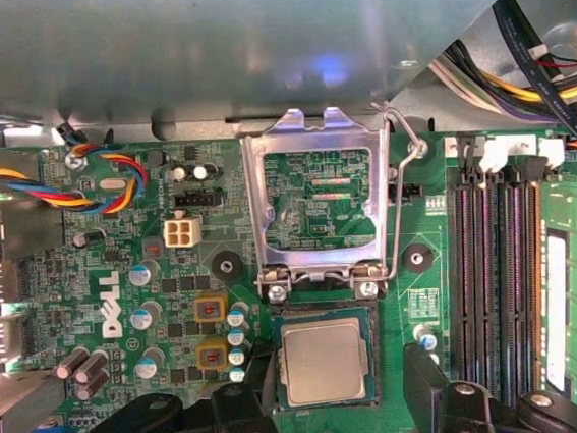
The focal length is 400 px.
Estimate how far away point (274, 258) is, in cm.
15.5
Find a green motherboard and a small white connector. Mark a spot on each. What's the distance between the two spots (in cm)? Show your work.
Green motherboard: pixel (318, 191), depth ≈ 16.0 cm
Small white connector: pixel (551, 148), depth ≈ 14.2 cm
Gap across the image ≈ 8.5 cm
Depth gap = 16.0 - 14.2 = 1.8 cm
Straight-line distance = √(gap across the image² + depth gap²) = √(8.5² + 1.8²) = 8.7 cm
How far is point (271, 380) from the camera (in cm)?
12.8
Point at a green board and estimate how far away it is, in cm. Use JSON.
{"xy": [64, 275], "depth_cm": 15.8}
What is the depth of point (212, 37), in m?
0.068
